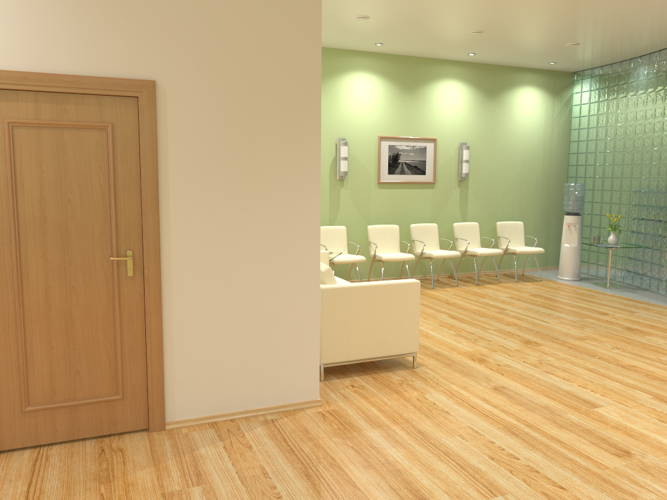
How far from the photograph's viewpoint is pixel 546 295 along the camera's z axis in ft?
25.7

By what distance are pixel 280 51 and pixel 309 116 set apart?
43 centimetres

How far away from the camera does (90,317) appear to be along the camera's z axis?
3373mm

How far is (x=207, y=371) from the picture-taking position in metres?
3.67

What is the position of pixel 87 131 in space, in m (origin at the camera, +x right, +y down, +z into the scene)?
(-1.38, -0.67, 3.25)

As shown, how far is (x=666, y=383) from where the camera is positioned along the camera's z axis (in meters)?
4.51

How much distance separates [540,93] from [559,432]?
7.24m

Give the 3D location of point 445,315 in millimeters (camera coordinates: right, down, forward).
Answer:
(1296, 755, 6665)

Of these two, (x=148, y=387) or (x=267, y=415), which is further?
(x=267, y=415)

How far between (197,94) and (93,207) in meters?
0.90

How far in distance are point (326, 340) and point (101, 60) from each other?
2464 mm

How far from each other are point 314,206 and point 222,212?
0.62 metres

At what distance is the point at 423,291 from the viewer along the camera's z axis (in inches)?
317

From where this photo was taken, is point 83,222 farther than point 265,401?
No

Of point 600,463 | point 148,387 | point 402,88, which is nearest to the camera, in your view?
point 600,463

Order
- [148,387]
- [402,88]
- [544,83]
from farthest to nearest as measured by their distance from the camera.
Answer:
[544,83] > [402,88] > [148,387]

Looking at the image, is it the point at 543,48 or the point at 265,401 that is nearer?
the point at 265,401

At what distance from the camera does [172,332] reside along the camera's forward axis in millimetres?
3558

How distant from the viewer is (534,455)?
332cm

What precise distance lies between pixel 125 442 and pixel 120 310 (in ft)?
2.58

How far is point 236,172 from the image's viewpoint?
359 centimetres

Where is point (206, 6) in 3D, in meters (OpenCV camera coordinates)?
(-0.75, -1.44, 3.40)

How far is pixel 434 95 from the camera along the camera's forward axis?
8.73 metres
